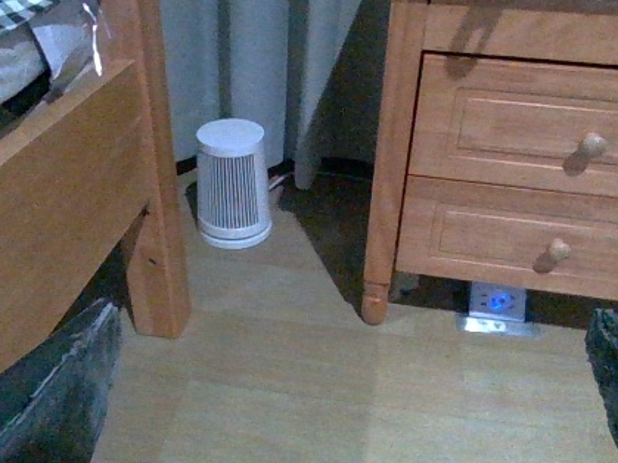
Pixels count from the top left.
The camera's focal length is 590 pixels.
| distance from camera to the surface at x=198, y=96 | 948 millimetres. |
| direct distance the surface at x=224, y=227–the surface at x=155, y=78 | 387 millimetres. |
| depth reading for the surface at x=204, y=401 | 731 millimetres. |
